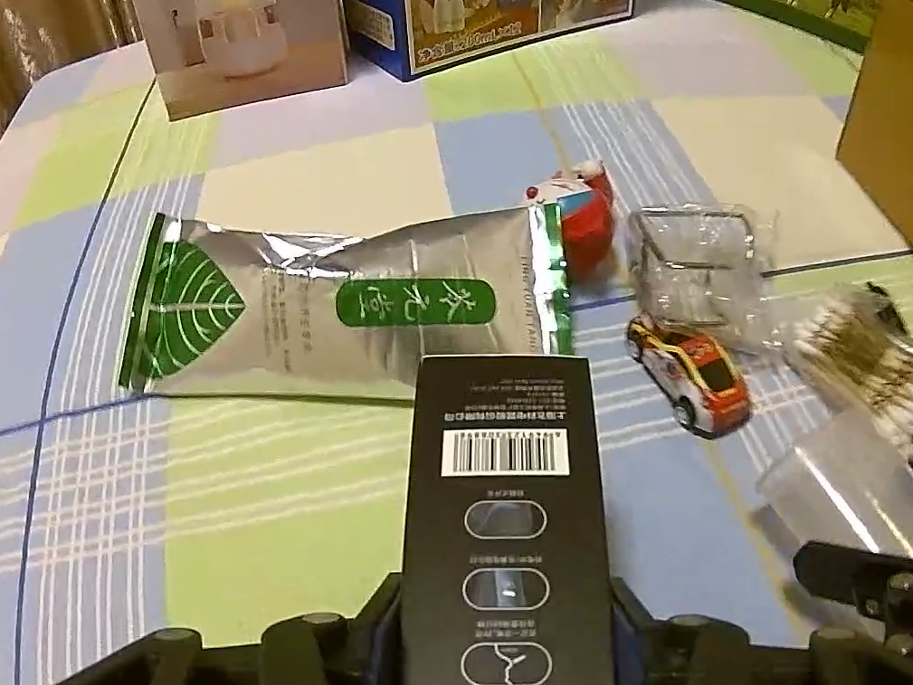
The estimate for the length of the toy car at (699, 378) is 52 mm.
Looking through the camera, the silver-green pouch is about 255 mm away.
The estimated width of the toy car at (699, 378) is 29 mm.
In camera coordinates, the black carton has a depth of 118 mm.
